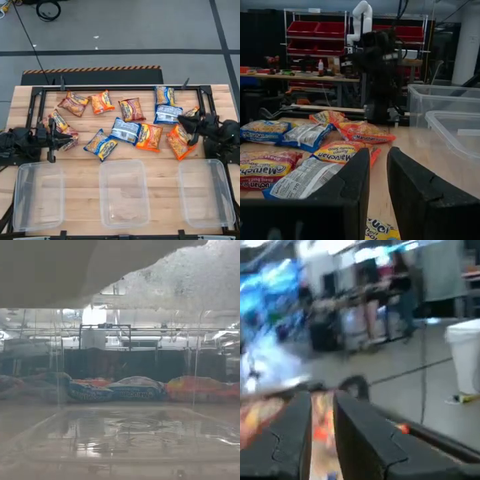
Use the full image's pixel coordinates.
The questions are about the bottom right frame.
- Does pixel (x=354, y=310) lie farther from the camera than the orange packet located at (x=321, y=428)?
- Yes
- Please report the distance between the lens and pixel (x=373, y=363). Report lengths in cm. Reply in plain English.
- Pixel (x=373, y=363) is at a depth of 441.7 centimeters.
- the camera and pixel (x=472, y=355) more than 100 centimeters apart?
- Yes
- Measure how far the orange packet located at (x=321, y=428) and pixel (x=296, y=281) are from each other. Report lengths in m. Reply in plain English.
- The estimated distance from pixel (x=296, y=281) to the orange packet located at (x=321, y=428) is 4.706 meters.
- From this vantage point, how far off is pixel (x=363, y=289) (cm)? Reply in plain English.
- Seen from the camera, pixel (x=363, y=289) lies at a depth of 499.9 centimeters.
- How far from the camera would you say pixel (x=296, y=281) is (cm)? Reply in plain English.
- From where the picture was taken, pixel (x=296, y=281) is about 494.9 centimeters away.
